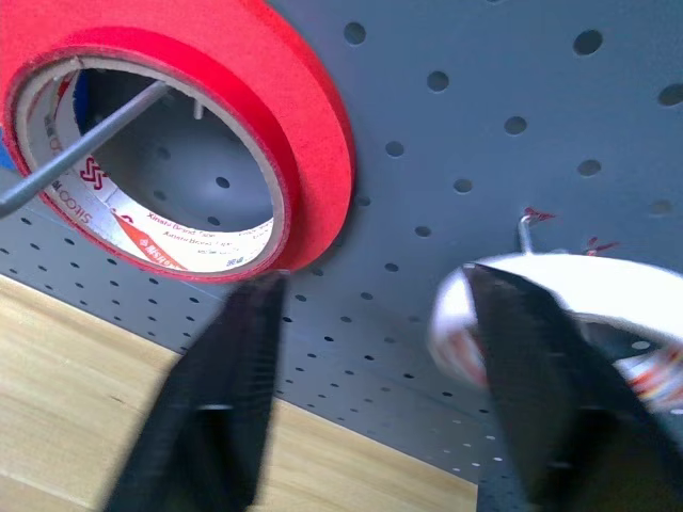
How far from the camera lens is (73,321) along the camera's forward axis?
0.275 m

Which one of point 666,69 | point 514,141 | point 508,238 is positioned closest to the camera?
point 666,69

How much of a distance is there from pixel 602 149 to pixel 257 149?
9.5cm

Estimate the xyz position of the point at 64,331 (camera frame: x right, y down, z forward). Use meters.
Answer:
(-0.177, 0.051, 0.270)

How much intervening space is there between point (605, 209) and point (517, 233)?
26 millimetres

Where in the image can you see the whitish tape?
[598, 289]

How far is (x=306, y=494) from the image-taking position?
10.51 inches

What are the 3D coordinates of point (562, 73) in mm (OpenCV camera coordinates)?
(56, -45, 103)

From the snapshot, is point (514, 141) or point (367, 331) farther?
point (367, 331)

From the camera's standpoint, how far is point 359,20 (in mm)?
106

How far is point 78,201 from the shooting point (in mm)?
160

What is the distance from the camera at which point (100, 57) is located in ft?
0.358

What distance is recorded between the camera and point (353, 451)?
29.3 cm

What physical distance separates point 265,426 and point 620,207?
4.60 inches

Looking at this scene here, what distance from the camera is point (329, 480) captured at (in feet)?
0.906

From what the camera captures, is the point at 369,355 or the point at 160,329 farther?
the point at 160,329

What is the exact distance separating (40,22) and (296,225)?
92 millimetres

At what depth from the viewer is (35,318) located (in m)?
0.268
